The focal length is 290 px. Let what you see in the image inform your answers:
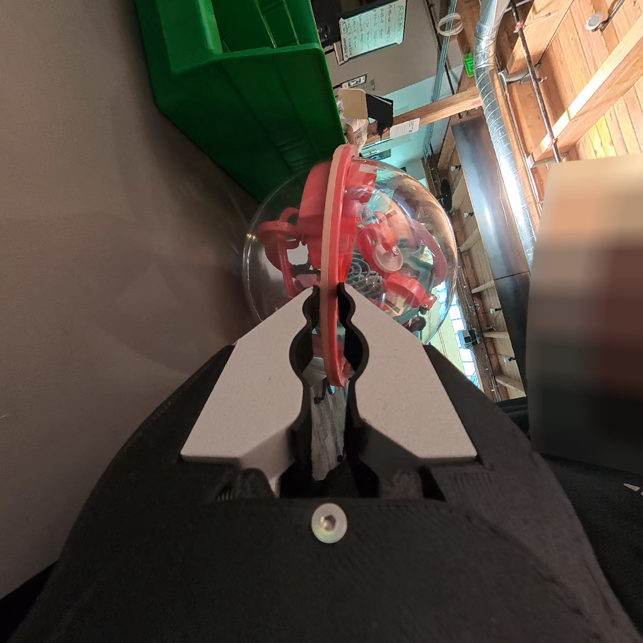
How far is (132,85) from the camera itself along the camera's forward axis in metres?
0.162

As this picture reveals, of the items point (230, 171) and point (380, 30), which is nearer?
point (230, 171)

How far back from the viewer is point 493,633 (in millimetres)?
38

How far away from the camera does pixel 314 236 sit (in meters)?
0.153

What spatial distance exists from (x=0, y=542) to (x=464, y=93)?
5.619 metres

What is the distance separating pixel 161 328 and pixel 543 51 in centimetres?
564.9

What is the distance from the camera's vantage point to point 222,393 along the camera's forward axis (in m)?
0.079

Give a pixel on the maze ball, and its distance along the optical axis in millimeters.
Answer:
[389,242], 162 millimeters

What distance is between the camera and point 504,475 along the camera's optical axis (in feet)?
0.193

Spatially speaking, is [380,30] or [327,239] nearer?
[327,239]

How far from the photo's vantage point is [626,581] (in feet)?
0.569

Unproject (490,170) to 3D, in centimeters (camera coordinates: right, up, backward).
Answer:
(246.3, 219.9, -416.7)

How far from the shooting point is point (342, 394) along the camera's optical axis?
3.941 meters

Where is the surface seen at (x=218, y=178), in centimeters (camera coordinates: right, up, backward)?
(-8.1, 11.4, -23.4)

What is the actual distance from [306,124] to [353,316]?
16.2 cm

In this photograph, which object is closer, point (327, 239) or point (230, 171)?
point (327, 239)

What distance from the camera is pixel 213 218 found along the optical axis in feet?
0.695

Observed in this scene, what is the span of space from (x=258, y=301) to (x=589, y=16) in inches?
194.31
